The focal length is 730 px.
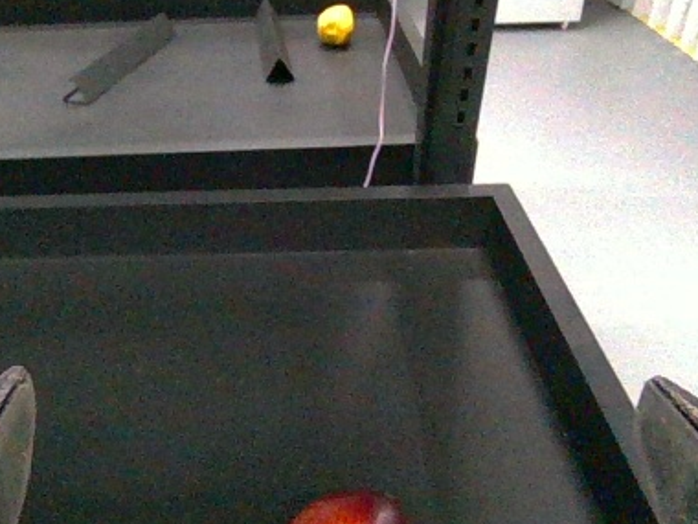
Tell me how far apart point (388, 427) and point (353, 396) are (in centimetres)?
4.7

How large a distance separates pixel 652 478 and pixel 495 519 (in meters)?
0.495

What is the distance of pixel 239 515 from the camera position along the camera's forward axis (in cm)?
54.9

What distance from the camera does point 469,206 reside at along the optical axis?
83.8cm

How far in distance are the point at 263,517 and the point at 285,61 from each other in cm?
87.7

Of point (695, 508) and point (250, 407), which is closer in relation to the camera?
point (695, 508)

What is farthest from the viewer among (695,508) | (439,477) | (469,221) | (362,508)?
(469,221)

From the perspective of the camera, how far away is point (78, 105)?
114.5 cm

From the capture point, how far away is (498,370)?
2.311ft

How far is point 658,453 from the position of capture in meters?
0.101

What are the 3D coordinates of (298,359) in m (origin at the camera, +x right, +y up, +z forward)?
(-0.050, -0.092, 0.702)

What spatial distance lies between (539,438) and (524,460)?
0.029m

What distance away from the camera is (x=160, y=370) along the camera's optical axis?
0.678m

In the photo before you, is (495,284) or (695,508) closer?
(695,508)

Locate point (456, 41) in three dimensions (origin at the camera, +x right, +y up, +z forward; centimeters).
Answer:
(10.9, 22.7, 75.8)

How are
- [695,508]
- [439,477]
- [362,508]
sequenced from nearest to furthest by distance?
[695,508] → [362,508] → [439,477]

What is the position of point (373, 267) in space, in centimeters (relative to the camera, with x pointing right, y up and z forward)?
(2.6, -0.6, 82.6)

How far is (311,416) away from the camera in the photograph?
643mm

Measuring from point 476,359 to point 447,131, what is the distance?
0.871 ft

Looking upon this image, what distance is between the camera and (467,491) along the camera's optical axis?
0.585 meters

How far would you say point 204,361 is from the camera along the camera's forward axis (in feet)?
2.268

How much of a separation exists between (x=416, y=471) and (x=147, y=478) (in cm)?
21.4

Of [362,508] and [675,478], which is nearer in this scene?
[675,478]
